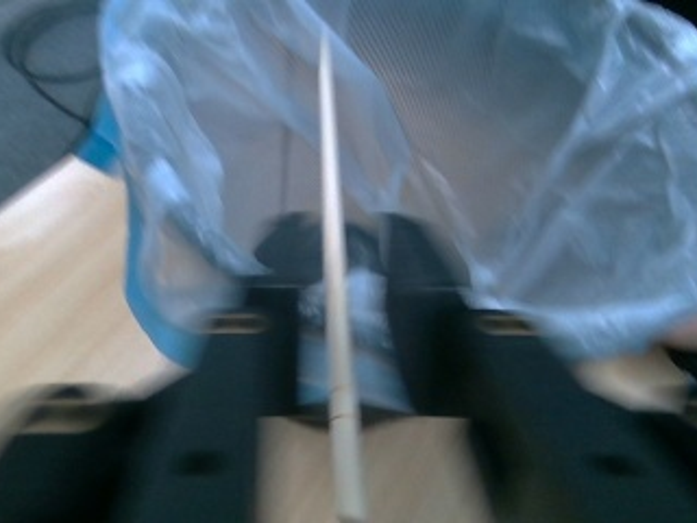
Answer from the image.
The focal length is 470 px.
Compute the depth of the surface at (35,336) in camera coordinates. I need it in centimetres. 36.6 centimetres
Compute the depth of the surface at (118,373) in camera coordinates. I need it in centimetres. 36.4 centimetres
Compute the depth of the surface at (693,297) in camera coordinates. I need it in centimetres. 14.5 centimetres
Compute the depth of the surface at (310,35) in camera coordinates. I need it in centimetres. 25.1 centimetres
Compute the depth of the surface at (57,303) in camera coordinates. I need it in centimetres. 38.2 centimetres
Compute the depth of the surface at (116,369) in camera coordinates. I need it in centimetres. 36.5 centimetres
